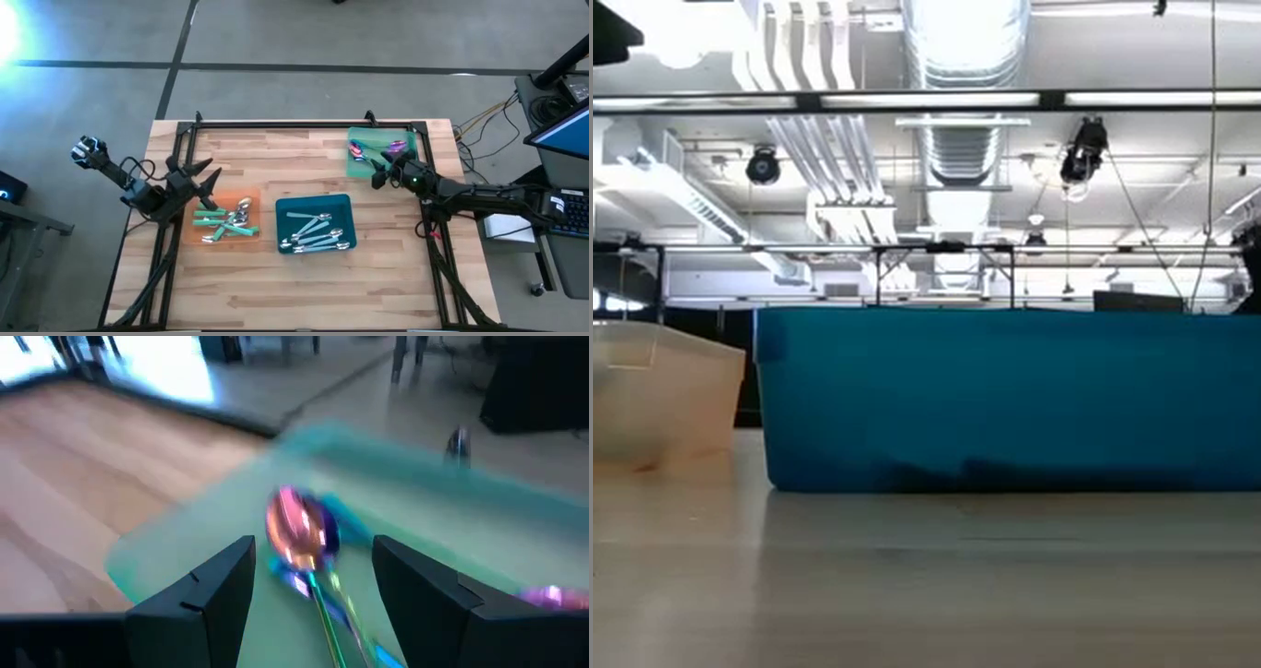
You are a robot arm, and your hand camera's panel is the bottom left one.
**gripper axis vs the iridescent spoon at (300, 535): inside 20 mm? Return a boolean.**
False

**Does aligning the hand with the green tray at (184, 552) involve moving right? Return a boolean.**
False

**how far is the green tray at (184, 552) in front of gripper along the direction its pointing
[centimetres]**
10.4 cm

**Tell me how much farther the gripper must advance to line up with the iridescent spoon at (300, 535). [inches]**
3.5 in

